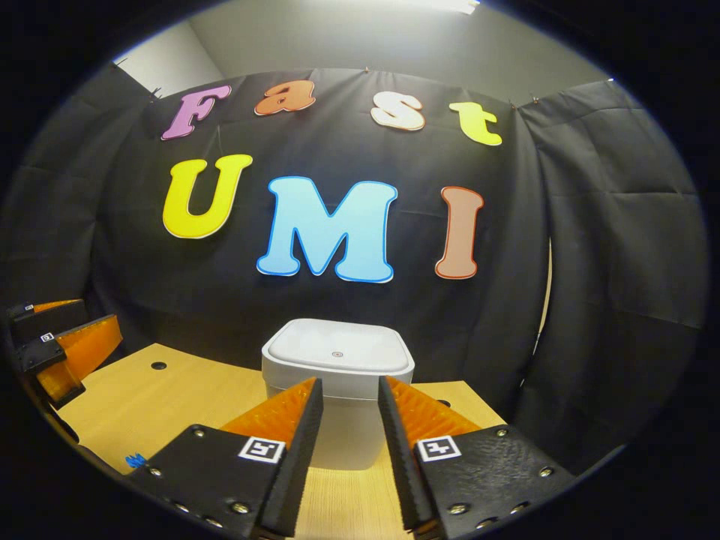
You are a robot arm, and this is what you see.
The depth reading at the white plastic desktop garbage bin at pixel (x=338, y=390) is 24.8 centimeters.
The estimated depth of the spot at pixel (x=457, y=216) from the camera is 62.6 centimeters.
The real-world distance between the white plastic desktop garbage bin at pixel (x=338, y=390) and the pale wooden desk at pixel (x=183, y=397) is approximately 47.2 centimeters.
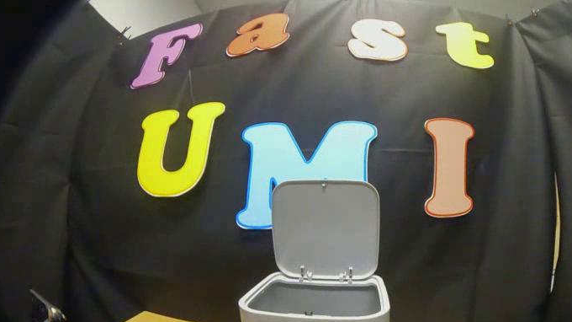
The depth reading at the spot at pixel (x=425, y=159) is 60.8 centimeters.
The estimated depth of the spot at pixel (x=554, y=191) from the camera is 44.3 centimeters.
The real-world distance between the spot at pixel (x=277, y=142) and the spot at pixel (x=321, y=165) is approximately 13.7 centimeters.
